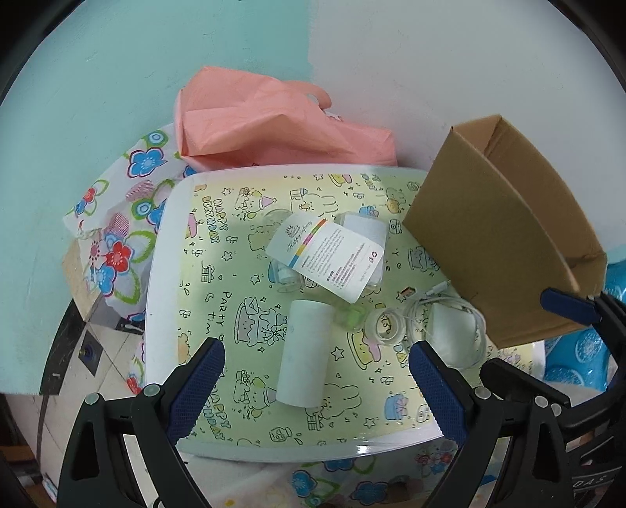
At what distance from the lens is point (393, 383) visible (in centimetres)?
23.7

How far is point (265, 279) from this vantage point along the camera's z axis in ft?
0.887

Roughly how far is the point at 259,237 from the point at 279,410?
202 millimetres

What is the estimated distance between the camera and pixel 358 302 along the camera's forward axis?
26.5 centimetres

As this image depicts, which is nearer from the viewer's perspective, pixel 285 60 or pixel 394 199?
pixel 394 199

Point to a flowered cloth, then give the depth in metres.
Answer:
(117, 235), 0.292 metres

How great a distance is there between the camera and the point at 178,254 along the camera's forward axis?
0.897 feet

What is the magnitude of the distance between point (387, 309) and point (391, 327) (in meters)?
0.021

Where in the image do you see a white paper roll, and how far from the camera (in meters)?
(303, 364), 0.232 meters

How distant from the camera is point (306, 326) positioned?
24.3 centimetres

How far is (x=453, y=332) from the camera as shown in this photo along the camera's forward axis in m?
0.256

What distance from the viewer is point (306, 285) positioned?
0.271 metres

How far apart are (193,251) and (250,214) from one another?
87 mm

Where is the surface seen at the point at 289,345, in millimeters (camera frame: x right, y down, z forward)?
(-24, 83, 240)

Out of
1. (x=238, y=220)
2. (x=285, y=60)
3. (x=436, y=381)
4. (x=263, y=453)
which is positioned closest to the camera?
(x=436, y=381)

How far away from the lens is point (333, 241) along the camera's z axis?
250mm

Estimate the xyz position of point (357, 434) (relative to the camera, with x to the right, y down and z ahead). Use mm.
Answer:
(50, 187, 216)

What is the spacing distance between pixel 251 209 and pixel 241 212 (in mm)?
14

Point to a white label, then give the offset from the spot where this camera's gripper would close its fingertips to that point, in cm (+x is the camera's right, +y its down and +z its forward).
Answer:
(333, 258), offset (2.1, -4.2, 11.4)

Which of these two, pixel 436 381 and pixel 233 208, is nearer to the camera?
pixel 436 381

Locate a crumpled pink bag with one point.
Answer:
[274,125]

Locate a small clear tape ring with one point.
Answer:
(385,324)

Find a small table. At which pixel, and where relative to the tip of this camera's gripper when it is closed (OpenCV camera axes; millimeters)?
[168, 274], offset (-180, -24, 133)
